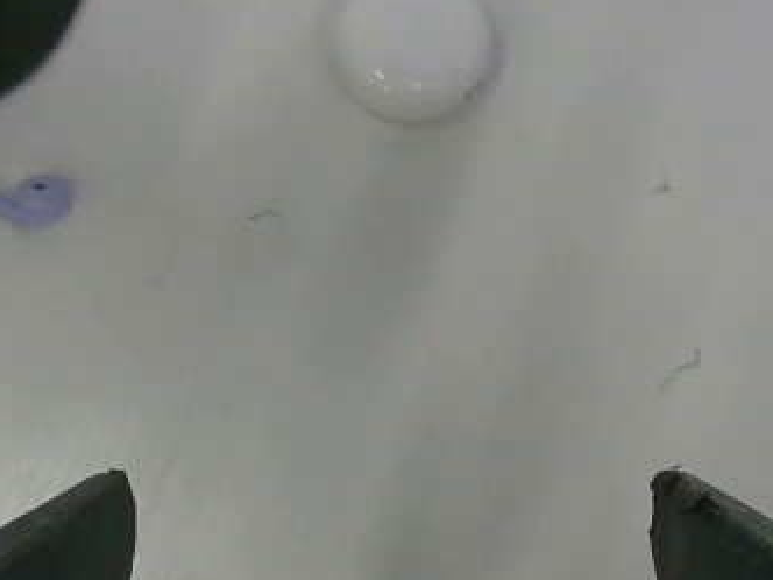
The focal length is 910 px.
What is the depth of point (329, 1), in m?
0.294
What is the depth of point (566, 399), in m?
0.272
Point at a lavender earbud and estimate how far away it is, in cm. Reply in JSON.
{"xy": [38, 203], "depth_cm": 26.6}
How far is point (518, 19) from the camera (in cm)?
29.5
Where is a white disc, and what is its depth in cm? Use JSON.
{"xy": [410, 40], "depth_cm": 27.2}
